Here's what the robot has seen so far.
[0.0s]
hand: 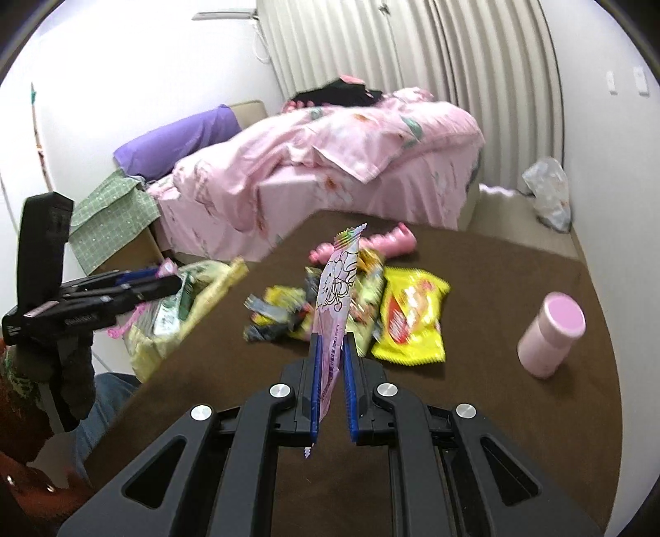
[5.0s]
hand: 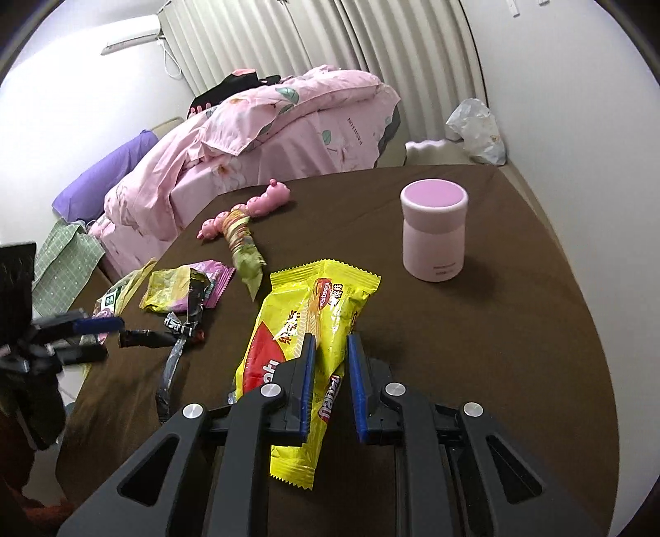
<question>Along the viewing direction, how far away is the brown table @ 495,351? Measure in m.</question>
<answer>Approximately 0.136 metres.</answer>
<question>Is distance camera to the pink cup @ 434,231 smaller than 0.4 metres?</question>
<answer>Yes.</answer>
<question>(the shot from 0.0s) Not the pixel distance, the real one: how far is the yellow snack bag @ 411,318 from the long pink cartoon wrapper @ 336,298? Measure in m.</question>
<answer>Approximately 0.160 metres.</answer>
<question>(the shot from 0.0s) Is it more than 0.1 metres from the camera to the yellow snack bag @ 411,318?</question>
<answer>Yes.</answer>
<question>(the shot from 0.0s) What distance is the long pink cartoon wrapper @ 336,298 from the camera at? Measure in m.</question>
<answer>Approximately 0.116 metres.</answer>
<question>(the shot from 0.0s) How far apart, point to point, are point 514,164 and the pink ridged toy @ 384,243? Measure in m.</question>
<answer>Approximately 1.967 metres.</answer>
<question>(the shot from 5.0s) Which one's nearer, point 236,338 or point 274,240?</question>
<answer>Point 236,338.</answer>
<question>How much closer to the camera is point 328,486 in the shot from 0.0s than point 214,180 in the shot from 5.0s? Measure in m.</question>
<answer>0.358 metres.</answer>
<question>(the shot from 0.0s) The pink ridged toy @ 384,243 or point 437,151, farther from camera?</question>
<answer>Point 437,151.</answer>
